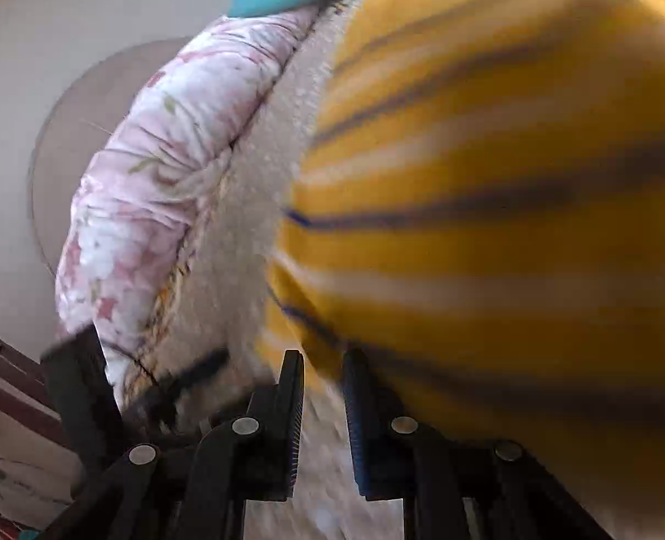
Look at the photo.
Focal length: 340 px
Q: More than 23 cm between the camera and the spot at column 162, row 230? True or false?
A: true
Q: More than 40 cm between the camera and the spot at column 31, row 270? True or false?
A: true
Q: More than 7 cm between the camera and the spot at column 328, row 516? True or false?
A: true
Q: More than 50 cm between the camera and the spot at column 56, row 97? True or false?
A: true
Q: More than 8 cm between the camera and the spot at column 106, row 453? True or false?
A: true
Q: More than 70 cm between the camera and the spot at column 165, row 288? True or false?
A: false
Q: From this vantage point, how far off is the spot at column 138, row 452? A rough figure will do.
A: 6 cm
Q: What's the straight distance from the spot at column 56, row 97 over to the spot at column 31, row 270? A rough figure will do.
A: 83 cm
